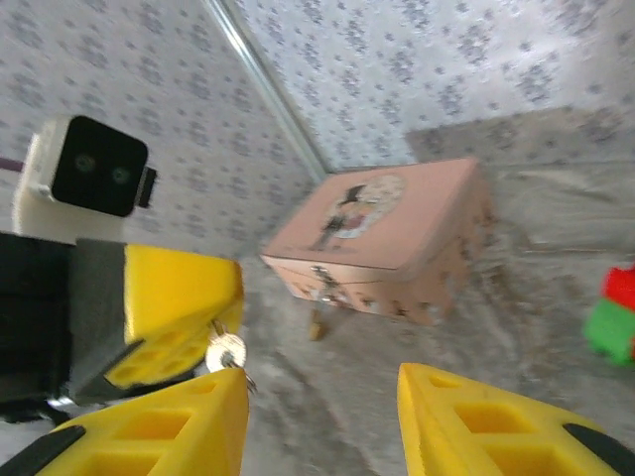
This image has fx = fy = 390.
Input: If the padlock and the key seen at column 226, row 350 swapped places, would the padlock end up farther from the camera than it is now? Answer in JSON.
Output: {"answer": "no"}
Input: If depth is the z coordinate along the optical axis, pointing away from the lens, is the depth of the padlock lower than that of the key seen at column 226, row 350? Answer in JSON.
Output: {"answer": "no"}
